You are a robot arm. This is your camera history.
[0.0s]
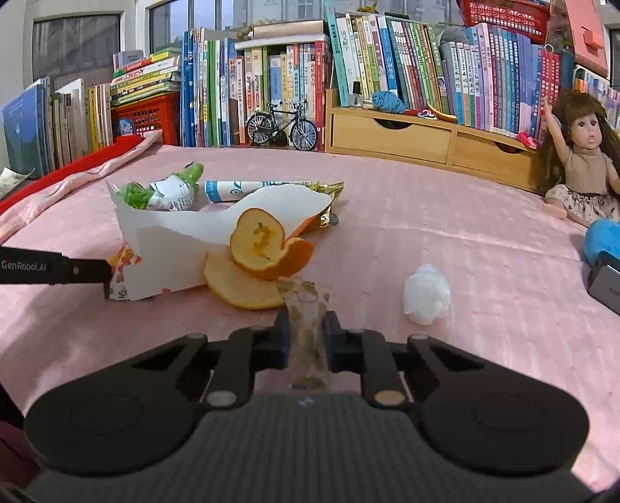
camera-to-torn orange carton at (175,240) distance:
19 cm
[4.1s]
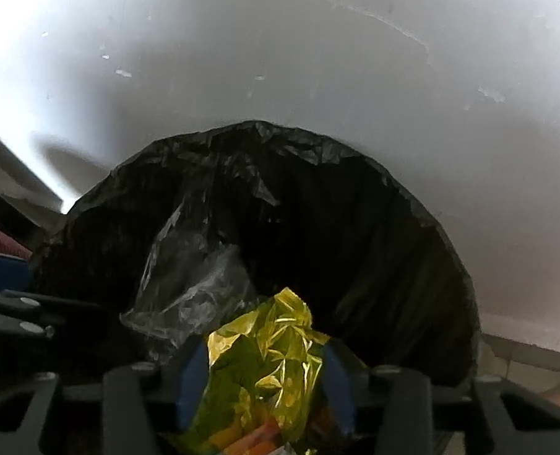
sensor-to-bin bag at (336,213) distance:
32 cm
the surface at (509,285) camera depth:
39 cm
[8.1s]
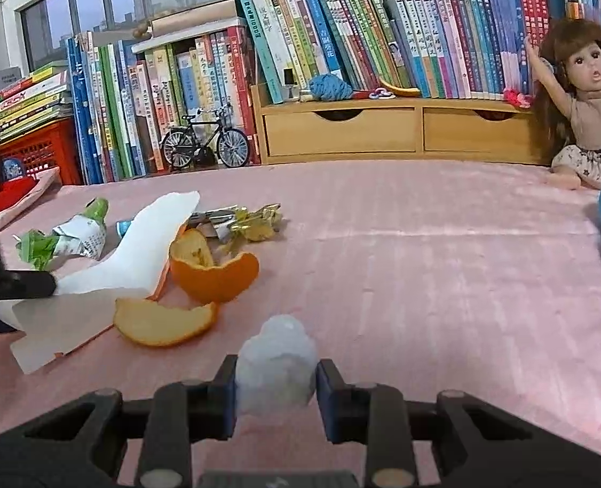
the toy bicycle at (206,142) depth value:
67 cm
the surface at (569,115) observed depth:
44 cm
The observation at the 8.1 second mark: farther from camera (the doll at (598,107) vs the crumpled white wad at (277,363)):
the doll
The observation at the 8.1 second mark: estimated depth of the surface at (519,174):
47 cm
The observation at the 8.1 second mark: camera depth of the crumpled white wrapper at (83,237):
34 cm
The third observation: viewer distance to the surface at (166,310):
25 cm
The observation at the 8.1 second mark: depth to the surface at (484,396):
17 cm
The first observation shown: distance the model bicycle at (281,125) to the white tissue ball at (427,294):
53 cm
